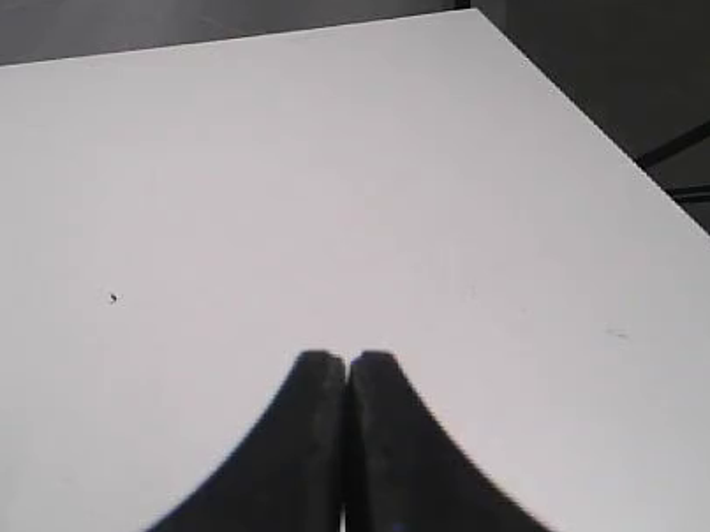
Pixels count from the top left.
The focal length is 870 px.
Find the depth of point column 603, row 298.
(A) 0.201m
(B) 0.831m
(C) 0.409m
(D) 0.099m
(C)
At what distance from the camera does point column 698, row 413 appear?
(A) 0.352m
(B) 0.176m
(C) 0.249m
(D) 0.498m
(A)
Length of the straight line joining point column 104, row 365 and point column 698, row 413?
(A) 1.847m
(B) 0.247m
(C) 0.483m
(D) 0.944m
(B)
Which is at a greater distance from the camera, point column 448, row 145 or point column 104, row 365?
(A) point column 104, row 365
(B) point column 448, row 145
(B)
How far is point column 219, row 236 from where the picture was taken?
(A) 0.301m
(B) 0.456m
(B)
